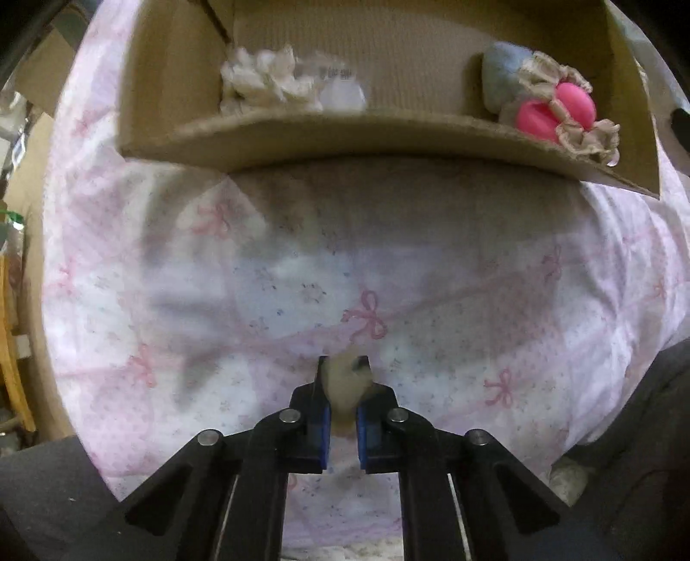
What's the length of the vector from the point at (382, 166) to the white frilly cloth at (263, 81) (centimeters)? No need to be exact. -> 7 centimeters.
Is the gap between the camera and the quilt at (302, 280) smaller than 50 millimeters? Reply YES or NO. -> NO.
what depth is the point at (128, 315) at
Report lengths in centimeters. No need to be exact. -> 11 centimeters.
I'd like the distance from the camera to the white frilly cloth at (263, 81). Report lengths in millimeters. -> 89 millimeters.
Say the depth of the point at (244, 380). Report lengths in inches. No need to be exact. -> 5 inches.
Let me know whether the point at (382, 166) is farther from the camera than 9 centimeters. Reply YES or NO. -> YES.
